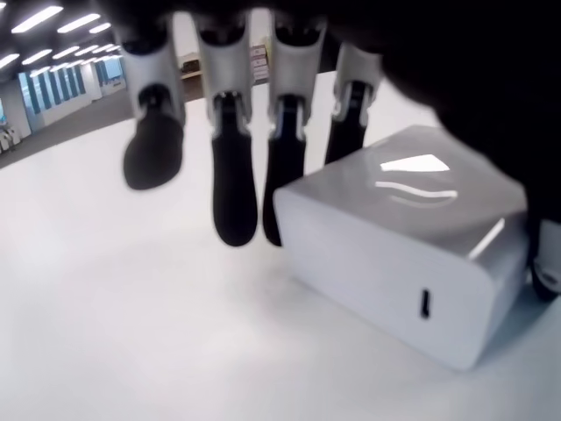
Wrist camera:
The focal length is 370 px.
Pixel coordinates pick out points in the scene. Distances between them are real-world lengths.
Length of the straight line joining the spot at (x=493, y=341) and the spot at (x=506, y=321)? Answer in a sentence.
It comes to 0.6 centimetres.
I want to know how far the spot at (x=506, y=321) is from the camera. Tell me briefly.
About 6.0 centimetres.
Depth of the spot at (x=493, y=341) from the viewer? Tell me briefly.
Depth: 5.8 centimetres.
